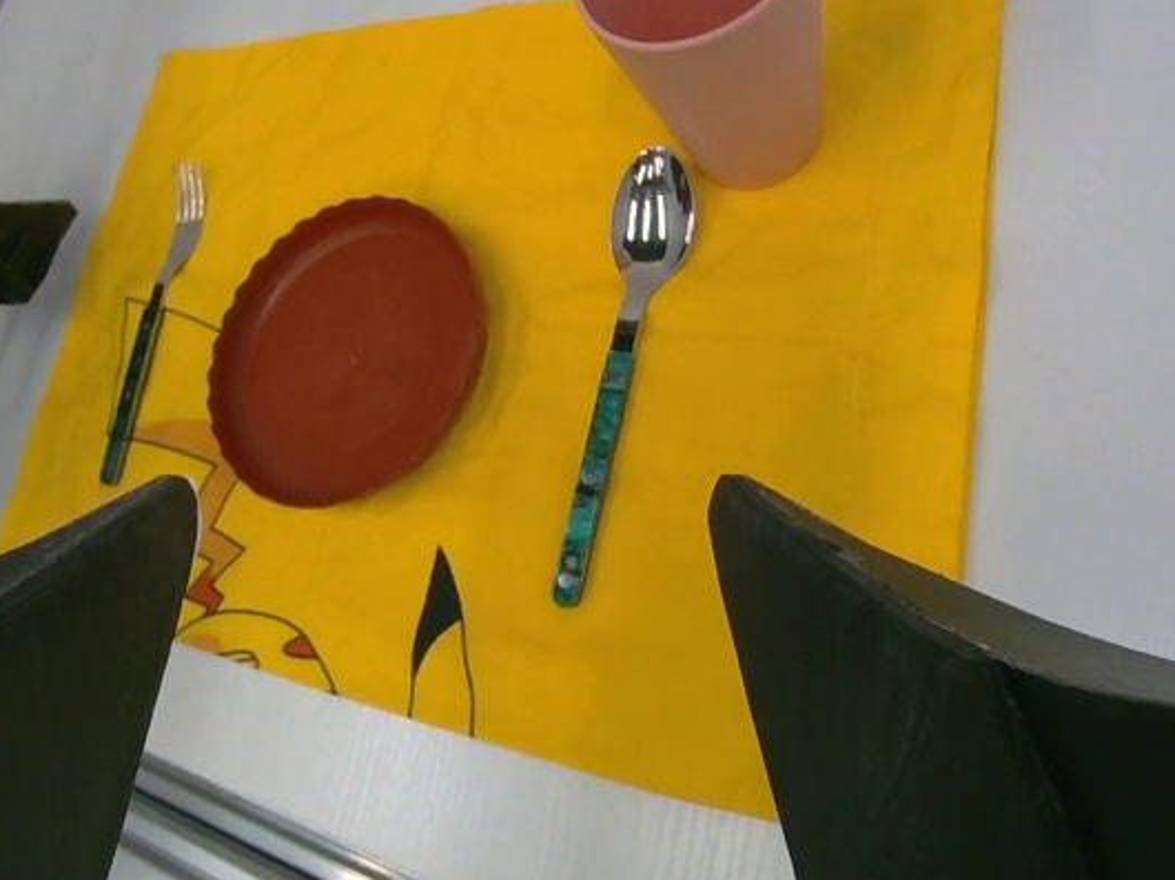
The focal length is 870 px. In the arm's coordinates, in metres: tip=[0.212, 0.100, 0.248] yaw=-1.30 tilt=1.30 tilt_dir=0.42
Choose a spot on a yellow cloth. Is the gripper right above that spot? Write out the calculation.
Yellow cloth: at (810, 362)
Spot straight below the gripper: (729, 627)
Error right in the image ≈ 0.045 m
Error up in the image ≈ 0.105 m
Image right, in the arm's axes = (cos(yaw), sin(yaw)) = (cos(-1.30), sin(-1.30)) = (0.267, -0.964)
Image up, in the arm's axes = (-sin(yaw), cos(yaw)) = (0.964, 0.267)
Move = error right × image right + error up × image up = 0.045 × (0.267, -0.964) + 0.105 × (0.964, 0.267) = (0.113, -0.015) m
New position = tip + move = (0.212, 0.100) + (0.113, -0.015) = (0.325, 0.085) m
Length of the move = √(0.113² + (-0.015)²) = 0.114 m
Lined up (within 0.02 m)? 0.114 ≥ 0.02, so no
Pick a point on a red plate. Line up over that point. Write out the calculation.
Red plate: at (351, 340)
Spot straight below the gripper: (729, 627)
Error right in the image ≈ -0.185 m
Error up in the image ≈ 0.159 m
Image right, in the arm's axes = (cos(yaw), sin(yaw)) = (cos(-1.30), sin(-1.30)) = (0.267, -0.964)
Image up, in the arm's axes = (-sin(yaw), cos(yaw)) = (0.964, 0.267)
Move = error right × image right + error up × image up = -0.185 × (0.267, -0.964) + 0.159 × (0.964, 0.267) = (0.104, 0.221) m
New position = tip + move = (0.212, 0.100) + (0.104, 0.221) = (0.316, 0.321) m
Length of the move = √(0.104² + 0.221²) = 0.244 m
Lined up before the move (within 0.02 m)? 0.244 ≥ 0.02, so no
